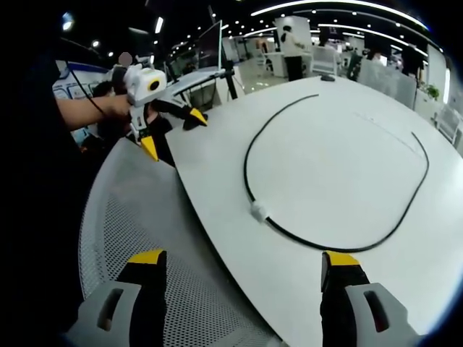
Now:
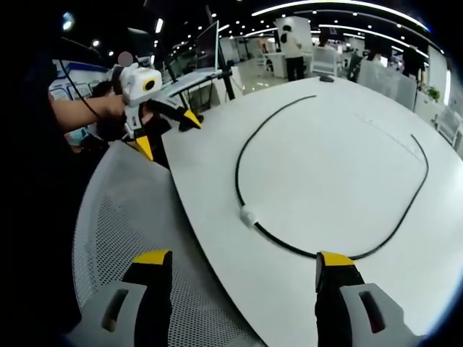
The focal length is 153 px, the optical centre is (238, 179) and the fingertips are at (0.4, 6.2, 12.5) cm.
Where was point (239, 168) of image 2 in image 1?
[247, 165]
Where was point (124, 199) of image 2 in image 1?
[130, 197]
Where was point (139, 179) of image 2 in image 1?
[145, 177]
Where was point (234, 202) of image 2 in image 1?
[244, 198]
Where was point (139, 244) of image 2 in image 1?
[149, 242]
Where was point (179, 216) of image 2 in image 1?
[187, 214]
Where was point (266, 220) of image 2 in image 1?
[276, 215]
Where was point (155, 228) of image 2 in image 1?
[163, 225]
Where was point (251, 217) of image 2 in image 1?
[263, 212]
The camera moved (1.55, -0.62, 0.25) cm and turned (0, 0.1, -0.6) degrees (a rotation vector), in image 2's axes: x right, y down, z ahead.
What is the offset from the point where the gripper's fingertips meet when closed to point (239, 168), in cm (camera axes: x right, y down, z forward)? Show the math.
Same point in image 1: (247, 165)
Lens distortion: small
With the camera's turn undone = (247, 165) rotated by (0, -0.1, 0.6) degrees = (247, 165)
Shift in x = 247 − 239 = 8 px, too small to triangulate
Depth ≈ 31.6 cm
Right of the camera = (x − centre x) × depth ÷ focal length = (239 − 238) × 31.6 ÷ 153 = 0.2 cm
Down from the camera = (y − centre y) × depth ÷ focal length = (168 − 179) × 31.6 ÷ 153 = -2.3 cm
From the fingertips = (right, down, depth) − fingertips = (0.2, -2.3, 31.6) − (0.4, 6.2, 12.5) = (-0.2, -8.5, 19.1) cm
Is that point where the fingertips would close? no
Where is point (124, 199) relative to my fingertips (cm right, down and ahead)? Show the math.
Same point in image 1: (130, 197)
Lens distortion: too large to triangulate
Depth ≈ 20.9 cm
Right of the camera ≈ -19.7 cm
Down from the camera ≈ 3.4 cm
From the fingertips = (right, down, depth) − fingertips = (-19.7, 3.4, 20.9) − (0.4, 6.2, 12.5) = (-20.1, -2.8, 8.4) cm
Is that point where the fingertips would close? no
